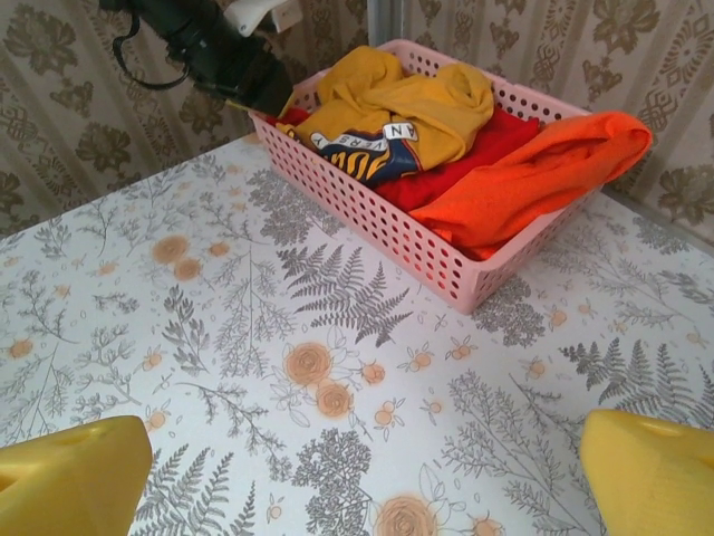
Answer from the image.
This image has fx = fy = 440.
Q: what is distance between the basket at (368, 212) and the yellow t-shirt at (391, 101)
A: Roughly 14.1 centimetres
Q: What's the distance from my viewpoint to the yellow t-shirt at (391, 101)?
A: Roughly 47.0 centimetres
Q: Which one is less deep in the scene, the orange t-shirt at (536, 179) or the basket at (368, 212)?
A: The orange t-shirt
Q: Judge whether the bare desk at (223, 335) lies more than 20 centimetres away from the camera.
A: Yes
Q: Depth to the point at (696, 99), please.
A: Roughly 41.1 centimetres
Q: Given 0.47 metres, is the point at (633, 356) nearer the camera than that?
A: Yes
